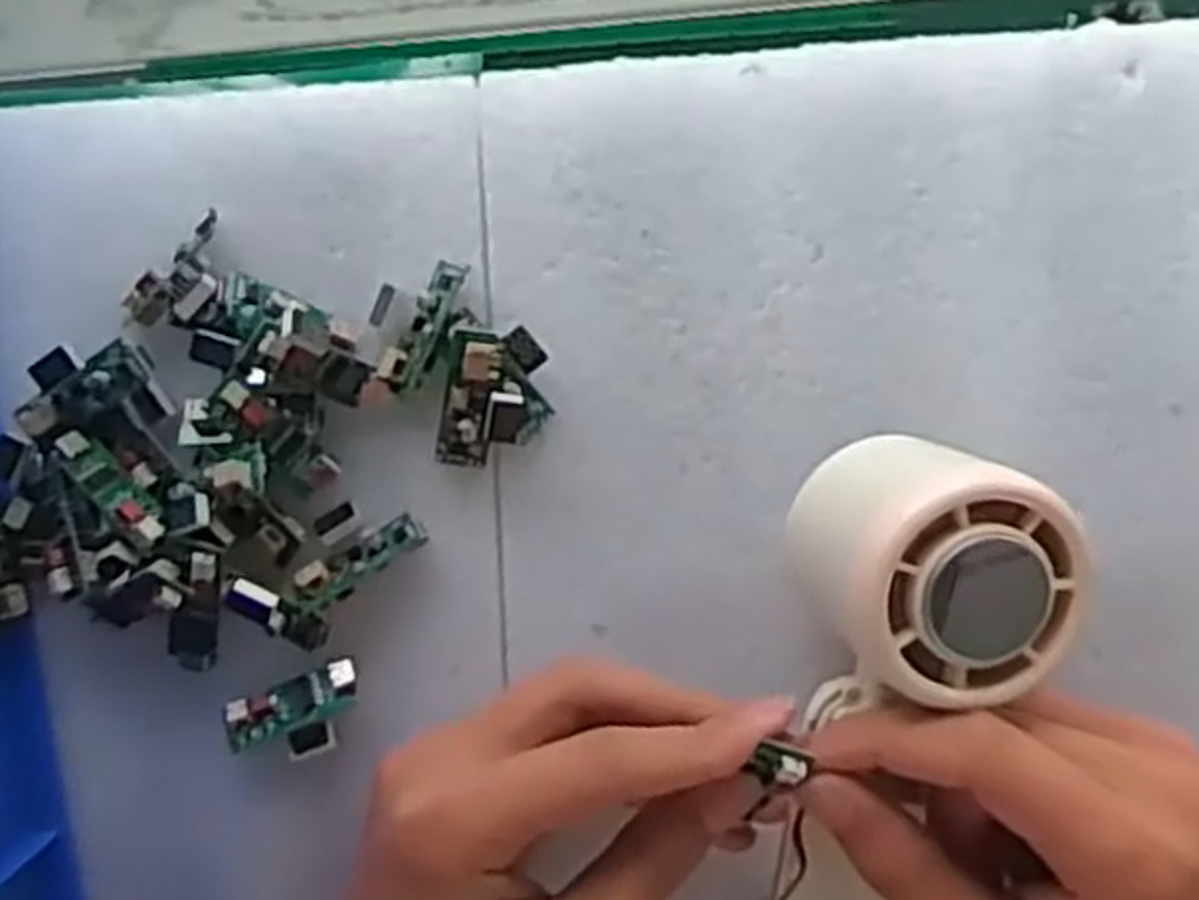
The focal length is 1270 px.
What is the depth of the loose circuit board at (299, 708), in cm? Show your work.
Opposite edges: (228, 745), (357, 692)
Physical size ≈ 3.9 cm
Size in pixels = sqrt((357 - 228)^2 + (745 - 692)^2) = 139 px
Distance from the camera = focal length * physical size / size in pixels = 1270 * 3.9 / 139 = 35.6 cm
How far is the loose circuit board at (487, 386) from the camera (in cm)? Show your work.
Opposite edges: (479, 325), (479, 467)
Physical size ≈ 3.7 cm
Size in pixels = 467 - 325 = 142 px
Distance from the camera = focal length * physical size / size in pixels = 1270 * 3.7 / 142 = 33.1 cm
